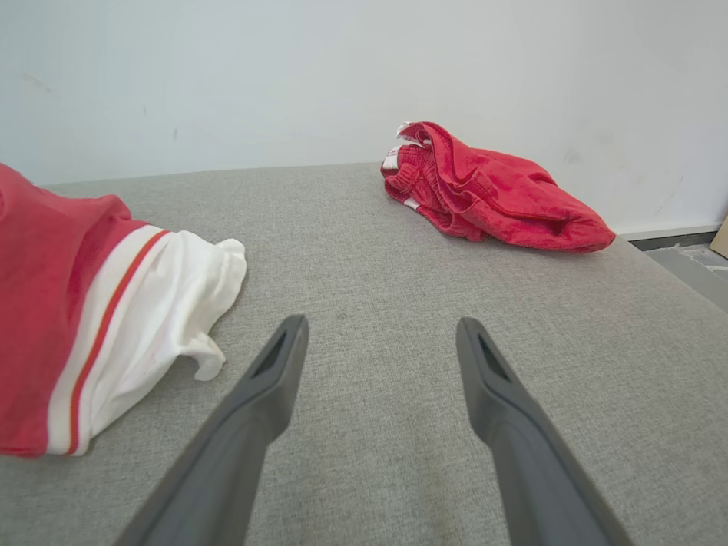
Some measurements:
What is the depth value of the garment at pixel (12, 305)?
0.14 meters

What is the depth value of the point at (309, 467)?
0.16 meters

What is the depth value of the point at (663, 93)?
0.71 meters

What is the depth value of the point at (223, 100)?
0.58 meters

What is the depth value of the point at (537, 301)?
0.24 meters

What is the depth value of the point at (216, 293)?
0.21 meters

